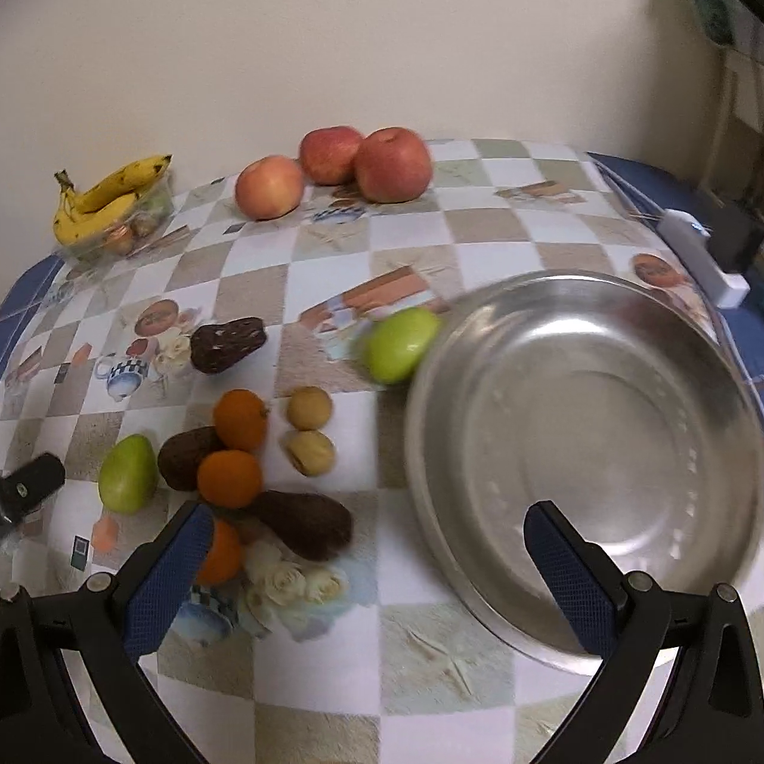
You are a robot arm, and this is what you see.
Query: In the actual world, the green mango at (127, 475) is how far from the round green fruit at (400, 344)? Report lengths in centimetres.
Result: 17.7
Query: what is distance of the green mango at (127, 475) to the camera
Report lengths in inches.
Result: 7.1
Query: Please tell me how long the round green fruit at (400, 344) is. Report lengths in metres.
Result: 0.050
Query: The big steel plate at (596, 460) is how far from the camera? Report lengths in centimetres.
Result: 17.7
